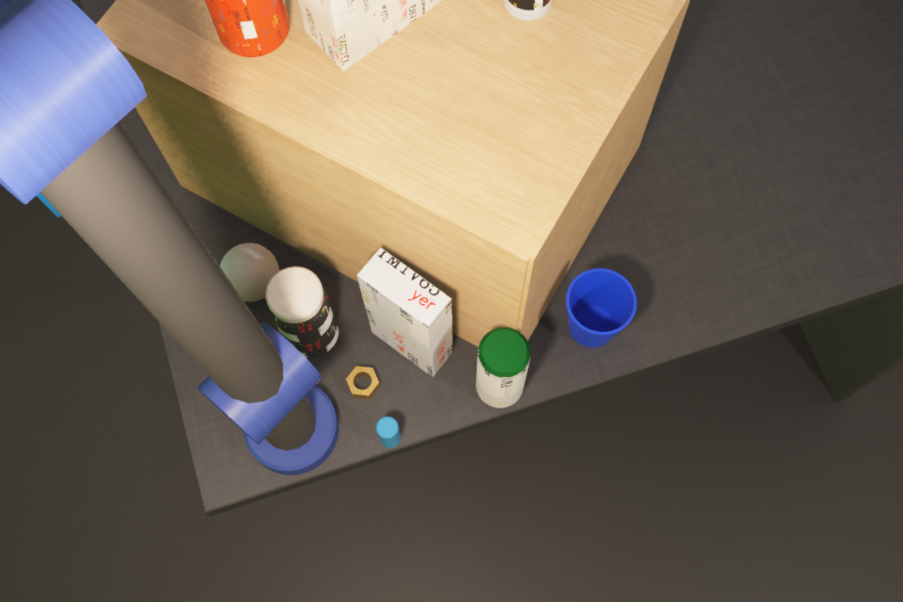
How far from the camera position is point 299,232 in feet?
3.677

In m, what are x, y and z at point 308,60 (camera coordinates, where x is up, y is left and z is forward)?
(0.219, 0.131, 0.911)

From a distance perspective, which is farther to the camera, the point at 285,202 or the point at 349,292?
the point at 349,292

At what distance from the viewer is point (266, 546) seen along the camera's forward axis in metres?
1.868

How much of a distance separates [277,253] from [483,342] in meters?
0.314

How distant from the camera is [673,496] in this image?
74.57 inches

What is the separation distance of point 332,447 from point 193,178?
0.353 m

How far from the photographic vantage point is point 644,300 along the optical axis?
115.7cm

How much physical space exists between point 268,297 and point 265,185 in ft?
0.388

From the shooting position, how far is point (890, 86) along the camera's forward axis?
125.2 cm

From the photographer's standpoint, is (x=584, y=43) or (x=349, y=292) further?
(x=349, y=292)

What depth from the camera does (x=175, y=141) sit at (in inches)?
42.13

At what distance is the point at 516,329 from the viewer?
1.025 metres

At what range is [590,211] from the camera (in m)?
1.070

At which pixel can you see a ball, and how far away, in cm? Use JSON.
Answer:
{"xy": [249, 270], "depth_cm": 110.4}

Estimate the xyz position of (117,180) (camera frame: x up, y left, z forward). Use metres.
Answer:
(0.067, 0.186, 0.554)

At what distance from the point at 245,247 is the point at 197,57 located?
0.858ft

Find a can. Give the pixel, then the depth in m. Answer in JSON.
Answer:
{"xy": [502, 367], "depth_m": 0.992}

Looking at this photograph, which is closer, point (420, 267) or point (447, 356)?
point (420, 267)
